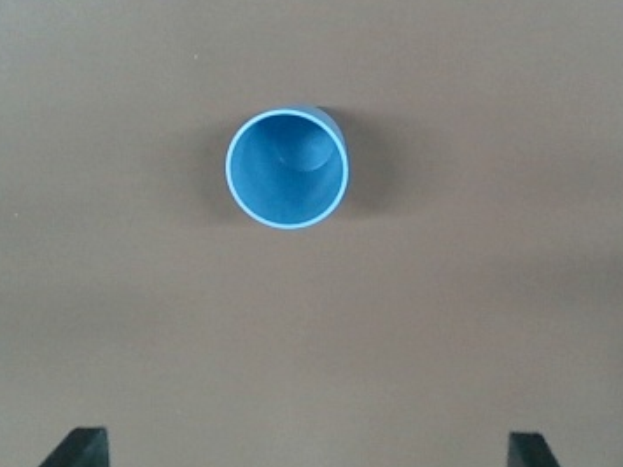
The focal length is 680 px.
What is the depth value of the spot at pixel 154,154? 54.7 centimetres
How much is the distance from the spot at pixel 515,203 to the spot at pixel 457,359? 14.5 centimetres
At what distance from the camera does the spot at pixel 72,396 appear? 62.5 centimetres
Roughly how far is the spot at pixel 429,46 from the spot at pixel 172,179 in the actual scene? 22.9 centimetres
